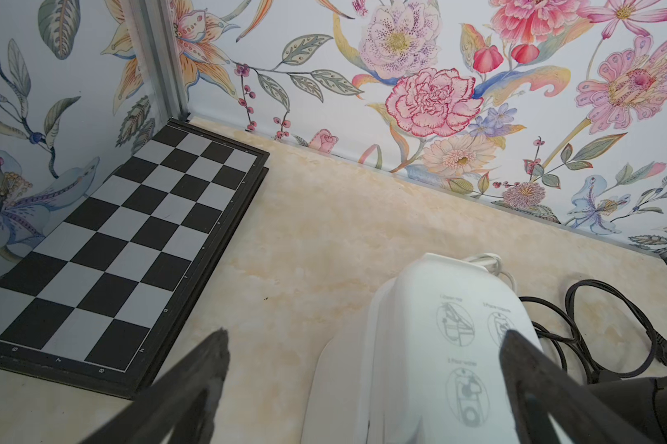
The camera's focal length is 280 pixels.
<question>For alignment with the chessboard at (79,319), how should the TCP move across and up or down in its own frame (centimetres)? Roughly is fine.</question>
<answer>Move the gripper 27 cm to the left and 13 cm down.</answer>
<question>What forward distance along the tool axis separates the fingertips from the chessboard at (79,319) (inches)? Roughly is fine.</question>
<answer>Around 5 in to go.</answer>
